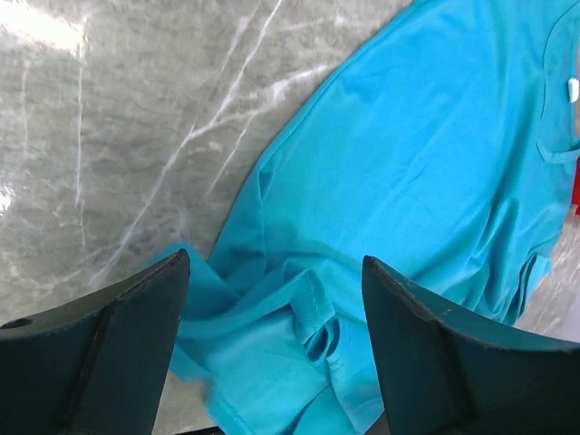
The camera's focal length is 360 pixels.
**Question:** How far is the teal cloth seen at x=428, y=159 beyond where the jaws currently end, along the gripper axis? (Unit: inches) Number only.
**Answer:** 6.7

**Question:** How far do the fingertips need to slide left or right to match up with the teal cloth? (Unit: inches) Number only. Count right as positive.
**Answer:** +5.2

